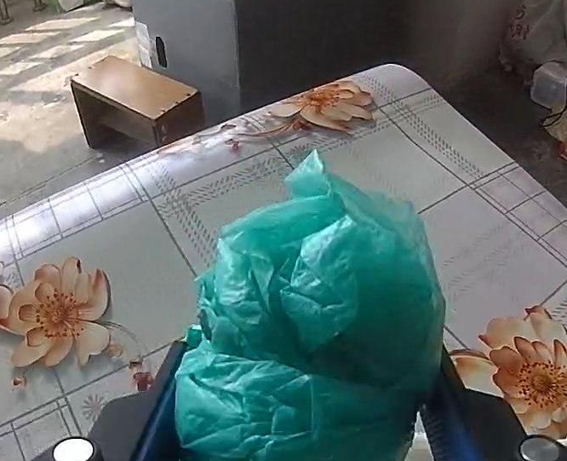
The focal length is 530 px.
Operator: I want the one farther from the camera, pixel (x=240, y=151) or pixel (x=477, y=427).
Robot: pixel (x=240, y=151)
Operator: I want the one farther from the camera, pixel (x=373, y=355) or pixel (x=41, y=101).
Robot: pixel (x=41, y=101)
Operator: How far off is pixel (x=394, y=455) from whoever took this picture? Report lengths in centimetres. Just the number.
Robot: 9.3
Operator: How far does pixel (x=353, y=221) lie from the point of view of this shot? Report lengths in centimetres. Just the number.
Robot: 9.4
